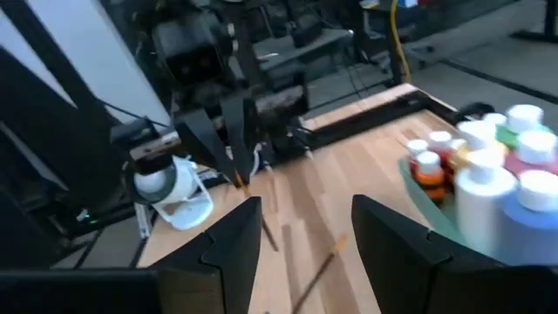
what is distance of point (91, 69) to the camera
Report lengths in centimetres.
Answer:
313 cm.
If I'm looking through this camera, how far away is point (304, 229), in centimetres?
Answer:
51 cm.
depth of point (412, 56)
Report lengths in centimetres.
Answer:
312 cm.
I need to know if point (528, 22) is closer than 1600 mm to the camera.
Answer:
No.
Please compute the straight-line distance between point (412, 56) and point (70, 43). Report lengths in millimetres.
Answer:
3705 mm.
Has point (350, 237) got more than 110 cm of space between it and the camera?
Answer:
No.
